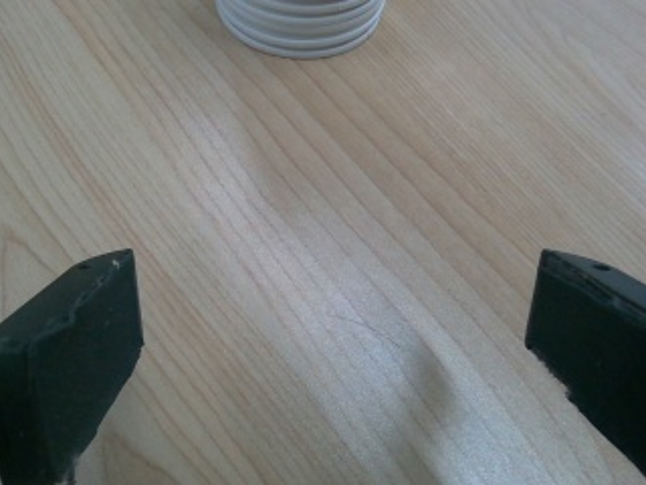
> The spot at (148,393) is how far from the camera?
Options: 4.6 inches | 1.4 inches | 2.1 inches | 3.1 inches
4.6 inches
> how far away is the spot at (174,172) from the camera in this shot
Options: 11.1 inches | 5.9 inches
5.9 inches
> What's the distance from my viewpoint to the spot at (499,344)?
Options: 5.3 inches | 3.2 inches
5.3 inches
